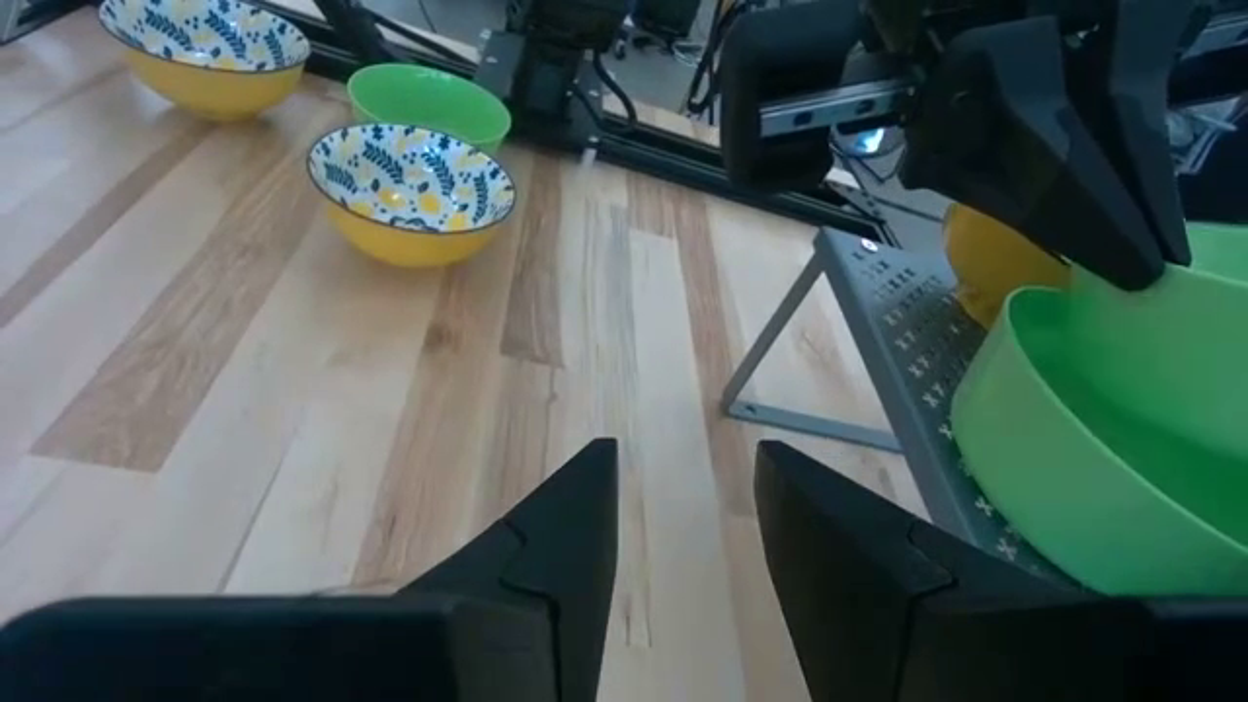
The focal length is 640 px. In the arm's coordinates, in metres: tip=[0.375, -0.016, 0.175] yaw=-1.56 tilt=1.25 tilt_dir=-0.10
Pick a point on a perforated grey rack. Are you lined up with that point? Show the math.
Perforated grey rack: pixel (917, 334)
Going straight down, the gripper lands: below the picture
Error right in the picture ≈ 0.140 m
Error up in the picture ≈ 0.151 m
Picture right, in the arm's axes = (cos(yaw), sin(yaw)) = (cos(-1.56), sin(-1.56)) = (0.011, -1.000)
Picture up, in the arm's axes = (-sin(yaw), cos(yaw)) = (1.000, 0.011)
Move = error right × picture right + error up × picture up = 0.140 × (0.011, -1.000) + 0.151 × (1.000, 0.011) = (0.153, -0.138) m
New position = tip + move = (0.375, -0.016) + (0.153, -0.138) = (0.528, -0.154) m
Distance to move = √(0.153² + (-0.138)²) = 0.206 m
Lined up (within 0.02 m)? 0.206 ≥ 0.02, so no
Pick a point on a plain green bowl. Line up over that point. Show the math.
Plain green bowl: pixel (1159, 338)
Going straight down, the gripper lands: below the picture
Error right in the picture ≈ 0.130 m
Error up in the picture ≈ 0.061 m
Picture right, in the arm's axes = (cos(yaw), sin(yaw)) = (cos(-1.56), sin(-1.56)) = (0.011, -1.000)
Picture up, in the arm's axes = (-sin(yaw), cos(yaw)) = (1.000, 0.011)
Move = error right × picture right + error up × picture up = 0.130 × (0.011, -1.000) + 0.061 × (1.000, 0.011) = (0.062, -0.129) m
New position = tip + move = (0.375, -0.016) + (0.062, -0.129) = (0.437, -0.145) m
Distance to move = √(0.062² + (-0.129)²) = 0.143 m
Lined up before the move (within 0.02 m)? 0.143 ≥ 0.02, so no
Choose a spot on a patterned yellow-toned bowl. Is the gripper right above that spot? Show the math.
Patterned yellow-toned bowl: pixel (418, 192)
Going straight down, the gripper lands: below the picture
Error right in the picture ≈ -0.111 m
Error up in the picture ≈ 0.332 m
Picture right, in the arm's axes = (cos(yaw), sin(yaw)) = (cos(-1.56), sin(-1.56)) = (0.011, -1.000)
Picture up, in the arm's axes = (-sin(yaw), cos(yaw)) = (1.000, 0.011)
Move = error right × picture right + error up × picture up = -0.111 × (0.011, -1.000) + 0.332 × (1.000, 0.011) = (0.331, 0.115) m
New position = tip + move = (0.375, -0.016) + (0.331, 0.115) = (0.706, 0.099) m
Distance to move = √(0.331² + 0.115²) = 0.350 m
Lined up (within 0.02 m)? 0.350 ≥ 0.02, so no
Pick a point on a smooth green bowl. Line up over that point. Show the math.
Smooth green bowl: pixel (1120, 498)
Going straight down, the gripper lands: below the picture
Error right in the picture ≈ 0.122 m
Error up in the picture ≈ 0.028 m
Picture right, in the arm's axes = (cos(yaw), sin(yaw)) = (cos(-1.56), sin(-1.56)) = (0.011, -1.000)
Picture up, in the arm's axes = (-sin(yaw), cos(yaw)) = (1.000, 0.011)
Move = error right × picture right + error up × picture up = 0.122 × (0.011, -1.000) + 0.028 × (1.000, 0.011) = (0.029, -0.122) m
New position = tip + move = (0.375, -0.016) + (0.029, -0.122) = (0.404, -0.138) m
Distance to move = √(0.029² + (-0.122)²) = 0.125 m
Lined up before the move (within 0.02 m)? 0.125 ≥ 0.02, so no
